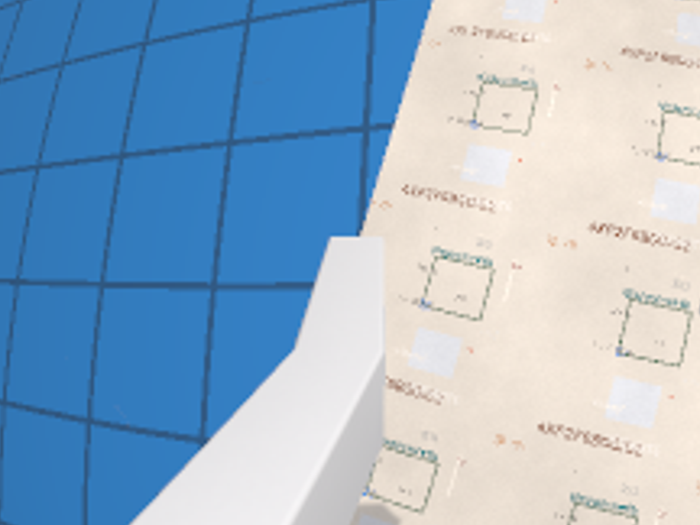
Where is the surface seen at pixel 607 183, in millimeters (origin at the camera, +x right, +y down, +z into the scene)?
(80, -24, 186)

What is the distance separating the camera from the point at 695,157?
17.7cm

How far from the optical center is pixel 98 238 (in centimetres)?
25.6

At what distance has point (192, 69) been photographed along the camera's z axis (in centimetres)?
25.8

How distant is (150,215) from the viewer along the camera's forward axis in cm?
24.8

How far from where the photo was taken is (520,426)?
182 millimetres

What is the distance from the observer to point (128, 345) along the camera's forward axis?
239 mm

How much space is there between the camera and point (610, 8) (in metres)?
0.20

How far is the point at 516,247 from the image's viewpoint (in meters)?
0.19

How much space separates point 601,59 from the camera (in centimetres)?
19.5
